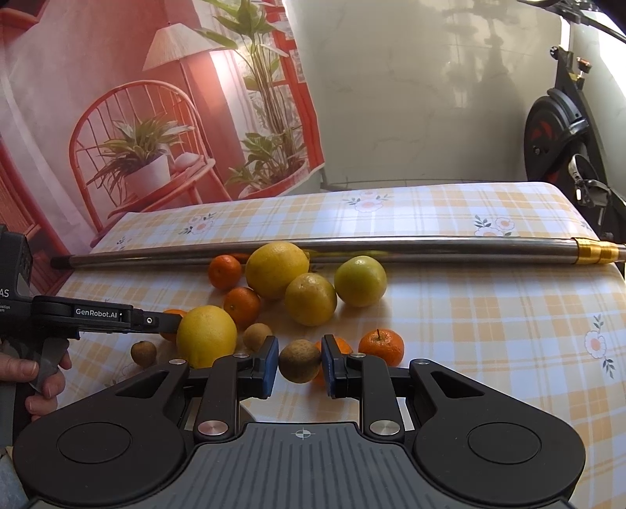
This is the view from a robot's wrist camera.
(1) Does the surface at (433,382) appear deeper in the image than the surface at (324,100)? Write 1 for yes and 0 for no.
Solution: 0
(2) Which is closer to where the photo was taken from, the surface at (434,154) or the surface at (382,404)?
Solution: the surface at (382,404)
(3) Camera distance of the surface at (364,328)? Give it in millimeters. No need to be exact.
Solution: ~252 mm
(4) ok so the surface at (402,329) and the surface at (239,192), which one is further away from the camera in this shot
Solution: the surface at (239,192)
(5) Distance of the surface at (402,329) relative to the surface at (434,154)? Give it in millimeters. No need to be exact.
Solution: ~1254 mm
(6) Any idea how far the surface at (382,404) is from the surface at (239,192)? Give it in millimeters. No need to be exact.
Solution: ~997 mm
